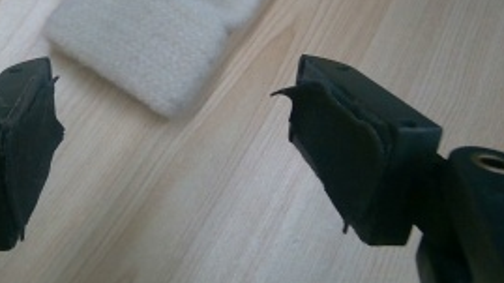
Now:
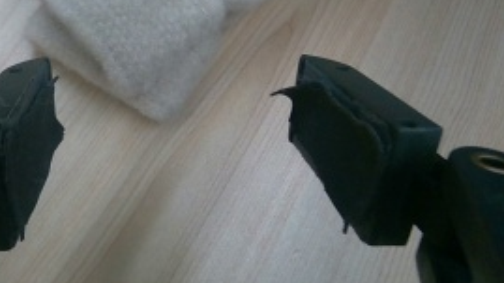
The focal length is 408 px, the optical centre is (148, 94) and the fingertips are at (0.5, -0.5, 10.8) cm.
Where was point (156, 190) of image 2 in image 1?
[165, 182]
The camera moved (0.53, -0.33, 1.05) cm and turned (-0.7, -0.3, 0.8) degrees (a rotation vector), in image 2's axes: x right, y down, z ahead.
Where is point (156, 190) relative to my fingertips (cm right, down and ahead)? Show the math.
Same point in image 1: (165, 182)
Lens distortion: small
Corrected for the turn = (165, 182) rotated by (0.7, 0.3, -0.8) degrees = (168, 177)
Disparity in y = 177 - 190 = -13 px
Pixels from centre = 177 - 94 = 83 px
Depth = (focal length · move down - pixels from centre · move ahead) / disparity = (408 · (-0.33) - 83 · 1.05) / (-13) = (-134.64 - 87.15) / (-13) = -221.79 / (-13) = 17.1 cm
Right of the camera = (x - centre x) · depth / focal length = (156 - 148) · 17.1 / 408 = 0.3 cm
Down from the camera = (y - centre y) · depth / focal length = (190 - 94) · 17.1 / 408 = 4.0 cm
Offset = (right, down, depth) - fingertips = (0.3, 4.0, 17.1) - (0.5, -0.5, 10.8) = (-0.2, 4.5, 6.3) cm
Between the fingers? no
